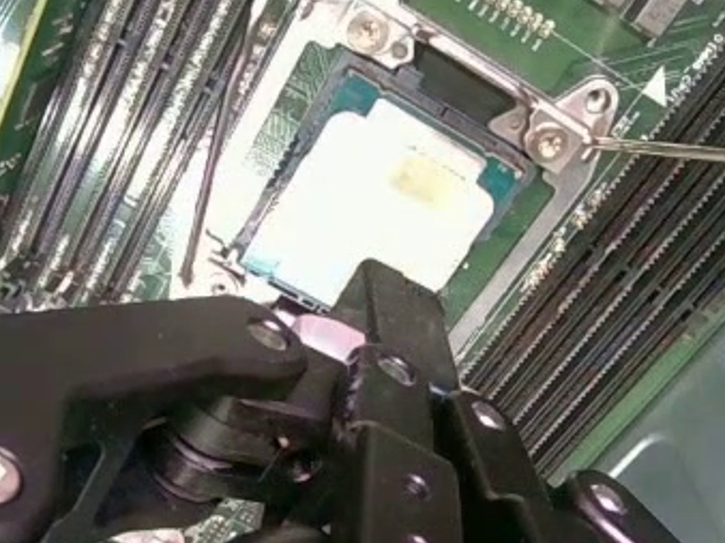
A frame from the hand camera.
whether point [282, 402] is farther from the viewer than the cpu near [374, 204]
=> No
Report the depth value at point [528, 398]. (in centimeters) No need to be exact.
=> 22
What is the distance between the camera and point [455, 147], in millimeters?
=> 193
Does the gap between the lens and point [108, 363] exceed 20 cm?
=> No
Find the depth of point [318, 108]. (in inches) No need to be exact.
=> 8
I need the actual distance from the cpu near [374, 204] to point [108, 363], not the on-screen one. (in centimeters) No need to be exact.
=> 11
